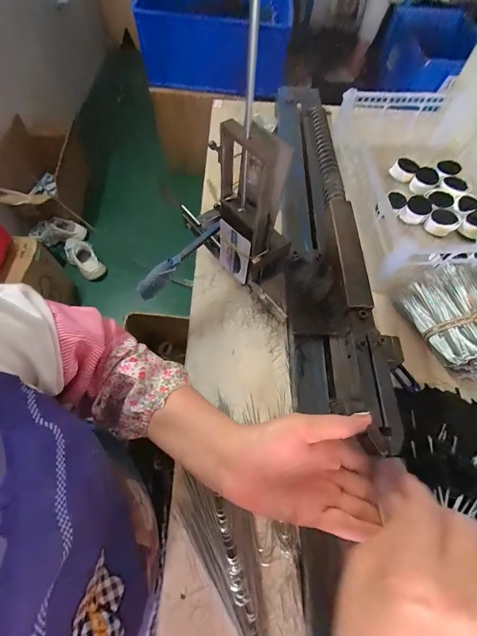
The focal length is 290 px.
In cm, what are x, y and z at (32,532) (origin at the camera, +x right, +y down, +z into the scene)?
(-11.4, 11.9, 16.2)

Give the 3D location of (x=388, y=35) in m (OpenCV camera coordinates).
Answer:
(0.703, -1.325, 1.367)

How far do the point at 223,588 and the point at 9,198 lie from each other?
5.031 ft

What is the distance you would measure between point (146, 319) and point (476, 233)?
2.770ft

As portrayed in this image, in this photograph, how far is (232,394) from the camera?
0.42 metres

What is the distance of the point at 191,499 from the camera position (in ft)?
1.21

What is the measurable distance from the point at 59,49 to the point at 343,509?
95.6cm

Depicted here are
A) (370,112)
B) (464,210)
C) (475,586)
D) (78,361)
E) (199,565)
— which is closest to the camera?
(475,586)

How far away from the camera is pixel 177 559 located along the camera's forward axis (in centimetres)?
34.7

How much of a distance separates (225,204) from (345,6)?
5.045 feet

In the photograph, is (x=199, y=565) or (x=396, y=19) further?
(x=396, y=19)

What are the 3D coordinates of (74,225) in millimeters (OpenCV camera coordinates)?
(-766, -434, 1363)

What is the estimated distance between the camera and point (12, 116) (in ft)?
3.54

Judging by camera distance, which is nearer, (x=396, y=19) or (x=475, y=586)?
(x=475, y=586)

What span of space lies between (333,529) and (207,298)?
13.73 inches

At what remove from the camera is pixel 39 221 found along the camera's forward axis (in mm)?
1331

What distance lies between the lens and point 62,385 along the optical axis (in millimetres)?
263

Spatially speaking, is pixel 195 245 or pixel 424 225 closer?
pixel 195 245

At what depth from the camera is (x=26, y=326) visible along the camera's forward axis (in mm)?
234

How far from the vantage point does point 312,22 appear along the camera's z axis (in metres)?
1.26

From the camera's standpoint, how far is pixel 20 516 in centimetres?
15.9

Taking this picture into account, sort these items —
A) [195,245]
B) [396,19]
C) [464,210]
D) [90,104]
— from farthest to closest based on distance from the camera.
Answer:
[396,19] > [90,104] > [464,210] > [195,245]

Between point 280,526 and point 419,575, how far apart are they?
0.777 ft
